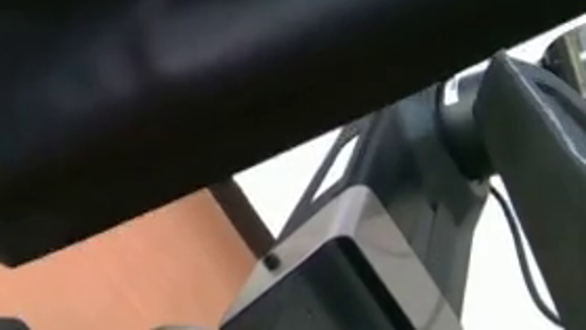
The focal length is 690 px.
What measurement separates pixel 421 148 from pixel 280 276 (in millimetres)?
179

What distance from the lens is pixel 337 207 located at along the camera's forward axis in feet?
1.521

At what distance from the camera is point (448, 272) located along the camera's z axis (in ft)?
1.745

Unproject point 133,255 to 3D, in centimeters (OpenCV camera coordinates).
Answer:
(-34.3, 19.2, 145.0)

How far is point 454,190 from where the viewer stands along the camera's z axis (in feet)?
1.882

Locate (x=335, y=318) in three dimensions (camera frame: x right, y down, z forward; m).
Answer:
(0.024, 0.095, 0.447)

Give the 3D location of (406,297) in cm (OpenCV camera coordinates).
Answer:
(7.1, 8.5, 47.2)

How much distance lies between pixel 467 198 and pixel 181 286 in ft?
3.480

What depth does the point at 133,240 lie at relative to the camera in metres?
1.457

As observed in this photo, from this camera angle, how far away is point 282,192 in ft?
5.343

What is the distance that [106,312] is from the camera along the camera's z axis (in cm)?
134.5

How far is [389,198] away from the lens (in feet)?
1.624

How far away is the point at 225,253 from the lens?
1697 mm

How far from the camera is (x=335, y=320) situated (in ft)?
1.466
